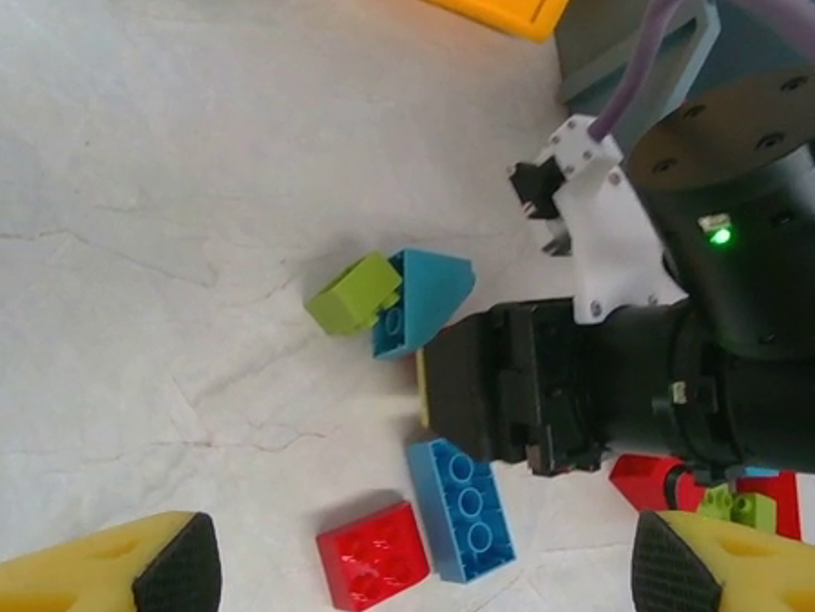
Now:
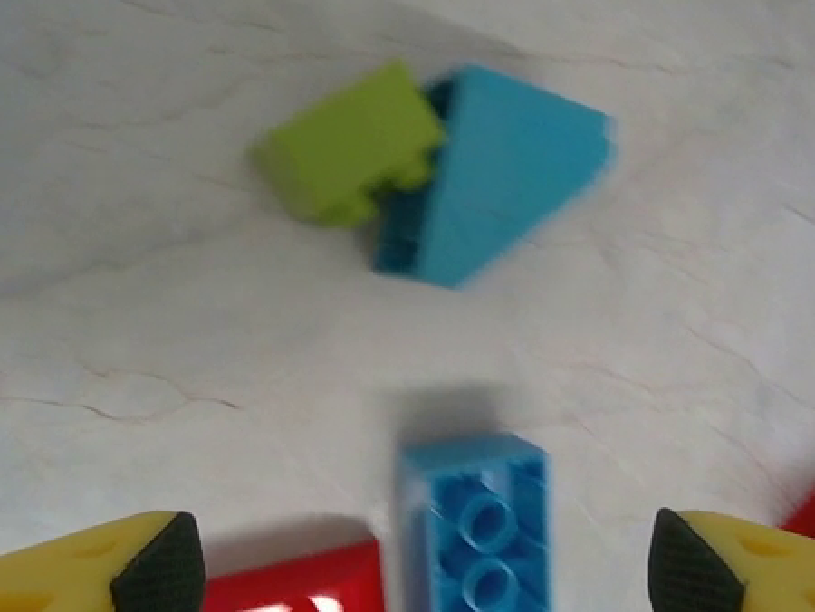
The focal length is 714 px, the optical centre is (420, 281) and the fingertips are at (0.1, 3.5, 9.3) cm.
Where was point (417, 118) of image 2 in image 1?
[390, 274]
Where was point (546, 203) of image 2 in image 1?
[451, 304]
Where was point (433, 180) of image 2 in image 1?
[400, 302]
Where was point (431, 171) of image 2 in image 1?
[399, 297]
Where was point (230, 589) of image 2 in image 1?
[339, 535]
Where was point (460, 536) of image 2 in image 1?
[451, 478]
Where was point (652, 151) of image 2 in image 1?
[492, 275]
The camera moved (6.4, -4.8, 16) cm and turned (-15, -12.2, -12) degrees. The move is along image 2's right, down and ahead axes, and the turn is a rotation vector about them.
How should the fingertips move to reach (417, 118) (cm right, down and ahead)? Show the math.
Match in image 1: (390, 274)
Lens distortion: small
Without the rotation = (390, 274) rotated by (15, 12.2, 12) degrees = (568, 91)
Parallax in x = 568 - 417 = 151 px
Pixels from centre = 568 - 420 = 148 px
Depth = (focal length * move right - pixels from centre * move ahead) / parallax = (714 * 6.4 - 148 * 16) / 151 = (4569.6 - 2368) / 151 = 2201.6 / 151 = 14.6 cm
Right of the camera = (x - centre x) * depth / focal length = (417 - 420) * 14.6 / 714 = -0.1 cm
Down from the camera = (y - centre y) * depth / focal length = (118 - 281) * 14.6 / 714 = -3.3 cm
Offset = (right, down, depth) - fingertips = (-0.1, -3.3, 14.6) - (0.1, 3.5, 9.3) = (-0.2, -6.8, 5.3) cm
Would closing now pinch that exact spot? no
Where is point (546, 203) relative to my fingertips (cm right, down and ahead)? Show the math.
Match in image 1: (451, 304)
Lens distortion: small
Without the rotation = (451, 304) rotated by (15, 12.2, 12) degrees = (624, 136)
Parallax in x = 624 - 546 = 78 px
Pixels from centre = 624 - 420 = 204 px
Depth = (focal length * move right - pixels from centre * move ahead) / parallax = (714 * 6.4 - 204 * 16) / 78 = (4569.6 - 3264) / 78 = 1305.6 / 78 = 16.7 cm
Right of the camera = (x - centre x) * depth / focal length = (546 - 420) * 16.7 / 714 = 2.9 cm
Down from the camera = (y - centre y) * depth / focal length = (203 - 281) * 16.7 / 714 = -1.8 cm
Offset = (right, down, depth) - fingertips = (2.9, -1.8, 16.7) - (0.1, 3.5, 9.3) = (2.8, -5.3, 7.4) cm
Would closing now pinch that exact spot? no
